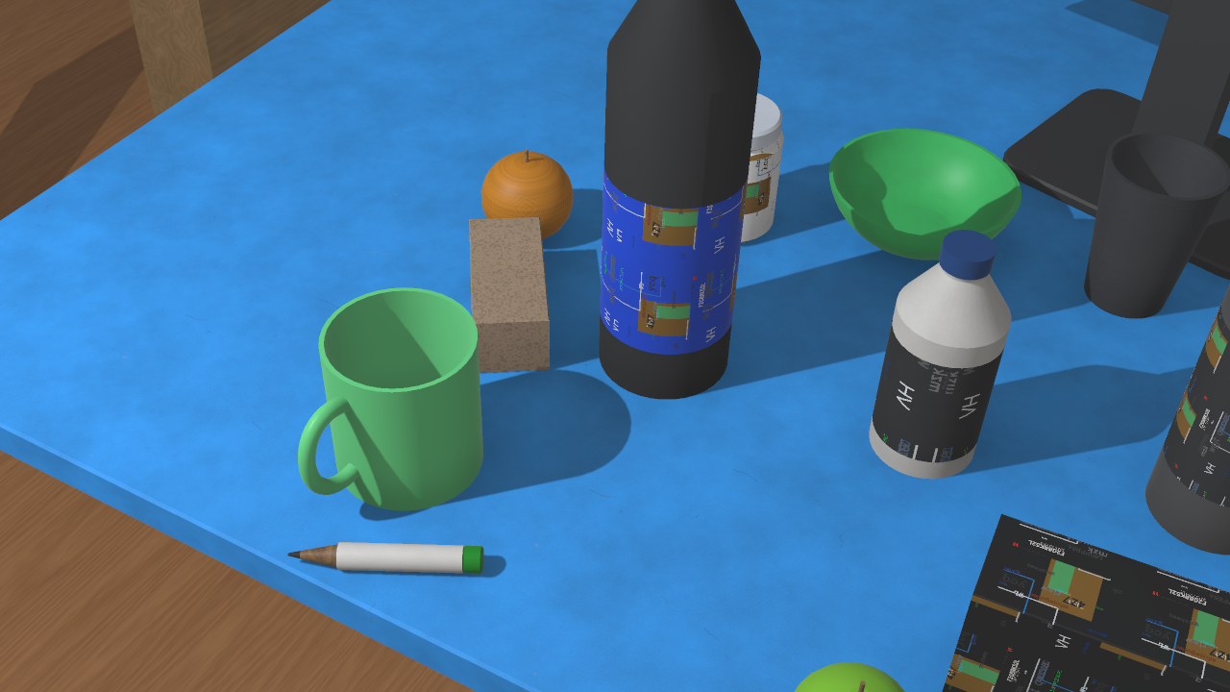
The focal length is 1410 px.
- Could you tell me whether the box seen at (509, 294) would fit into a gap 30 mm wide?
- no
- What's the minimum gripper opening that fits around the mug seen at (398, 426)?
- 94 mm
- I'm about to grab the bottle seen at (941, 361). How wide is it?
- 66 mm
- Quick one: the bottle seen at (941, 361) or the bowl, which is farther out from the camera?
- the bowl
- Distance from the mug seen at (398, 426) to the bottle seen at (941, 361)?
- 315 mm
